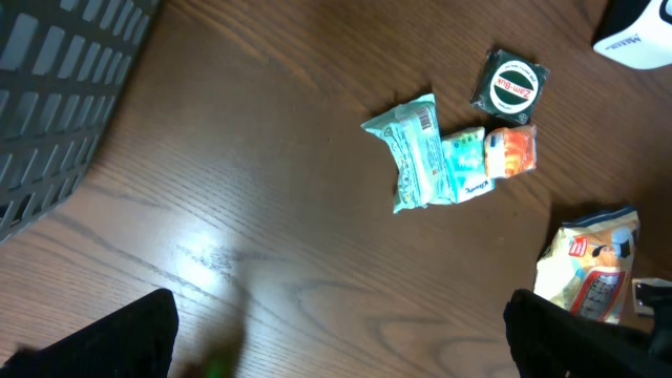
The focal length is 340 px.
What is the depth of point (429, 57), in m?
0.371
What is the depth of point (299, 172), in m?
0.370
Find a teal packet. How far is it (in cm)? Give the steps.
Location: (404, 126)
Endpoints: (395, 106), (432, 203)
Size in the image = √((432 − 395)² + (203 − 106)²) = 104 px
Actual size ≈ 11.1 cm
Distance = focal length × actual size / size in the image = 340 × 11.1 / 104 = 36.3 cm
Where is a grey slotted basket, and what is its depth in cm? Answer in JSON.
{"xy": [70, 40], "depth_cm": 20.0}
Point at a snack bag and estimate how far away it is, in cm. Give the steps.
Location: (584, 266)
Endpoints: (547, 250), (631, 267)
Size in the image = √((631 − 547)² + (267 − 250)²) = 86 px
Actual size ≈ 11.4 cm
Distance = focal length × actual size / size in the image = 340 × 11.4 / 86 = 45.1 cm
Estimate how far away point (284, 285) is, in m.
0.392
